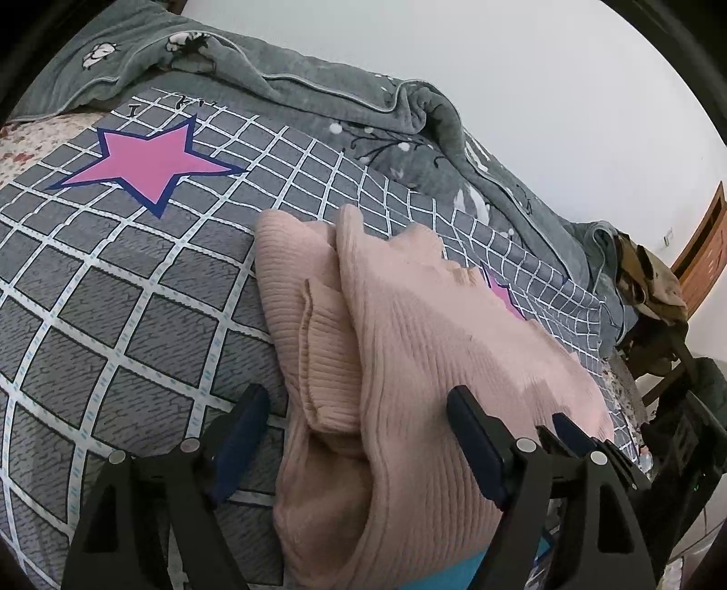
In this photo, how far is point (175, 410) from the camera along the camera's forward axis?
3.31 inches

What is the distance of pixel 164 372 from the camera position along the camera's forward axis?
8.9 cm

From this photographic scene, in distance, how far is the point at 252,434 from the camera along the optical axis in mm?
87

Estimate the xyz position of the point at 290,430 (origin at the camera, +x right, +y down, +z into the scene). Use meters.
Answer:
(-0.027, 0.045, 0.100)

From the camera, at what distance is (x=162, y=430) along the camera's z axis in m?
0.077

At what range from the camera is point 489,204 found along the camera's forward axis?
455 mm

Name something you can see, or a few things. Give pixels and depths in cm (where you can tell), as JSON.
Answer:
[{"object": "crumpled grey quilt", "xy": [317, 90], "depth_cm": 31.4}, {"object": "checked bed sheet", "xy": [114, 290]}, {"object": "pink ribbed sweater", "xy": [432, 354], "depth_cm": 12.9}]

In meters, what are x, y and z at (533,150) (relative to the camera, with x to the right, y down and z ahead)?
(0.564, -0.535, 0.660)

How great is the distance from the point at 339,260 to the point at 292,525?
0.428 ft

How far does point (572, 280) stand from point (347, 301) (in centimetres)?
63.6

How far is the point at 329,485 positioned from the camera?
0.299ft

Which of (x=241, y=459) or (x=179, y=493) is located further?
(x=241, y=459)

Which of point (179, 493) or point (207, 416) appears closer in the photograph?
point (179, 493)

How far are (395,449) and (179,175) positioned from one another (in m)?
0.246

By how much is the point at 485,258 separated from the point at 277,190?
356 millimetres

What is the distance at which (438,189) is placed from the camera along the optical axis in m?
0.412

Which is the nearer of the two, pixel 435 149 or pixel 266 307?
pixel 266 307

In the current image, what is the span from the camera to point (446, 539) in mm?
75
